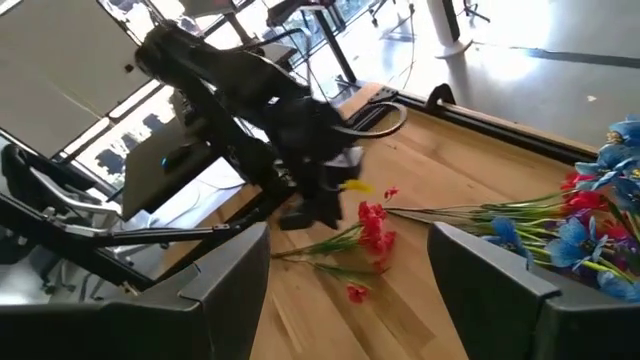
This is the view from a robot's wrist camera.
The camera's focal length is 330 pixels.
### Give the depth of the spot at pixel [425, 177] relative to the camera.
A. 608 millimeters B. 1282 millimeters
A

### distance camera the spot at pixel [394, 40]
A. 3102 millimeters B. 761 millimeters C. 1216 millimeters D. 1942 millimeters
A

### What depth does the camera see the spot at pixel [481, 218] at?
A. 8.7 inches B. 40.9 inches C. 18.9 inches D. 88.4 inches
C

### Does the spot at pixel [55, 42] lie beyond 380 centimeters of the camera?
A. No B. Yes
A

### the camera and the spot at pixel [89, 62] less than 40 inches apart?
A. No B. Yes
A

